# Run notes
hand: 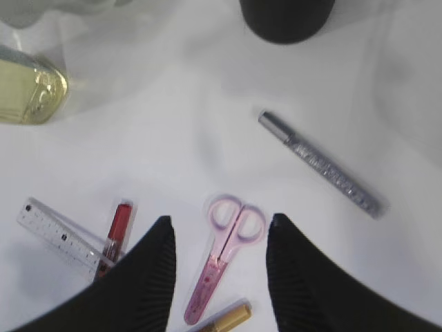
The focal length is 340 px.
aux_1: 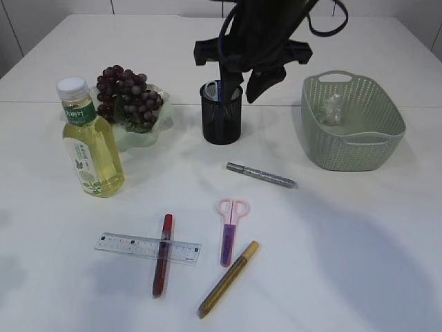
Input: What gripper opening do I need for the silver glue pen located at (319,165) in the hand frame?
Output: Around 1.6 centimeters across.
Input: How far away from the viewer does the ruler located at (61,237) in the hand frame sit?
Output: I'd say 33.1 centimeters.
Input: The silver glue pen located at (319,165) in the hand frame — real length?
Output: 13.3 centimeters or so.
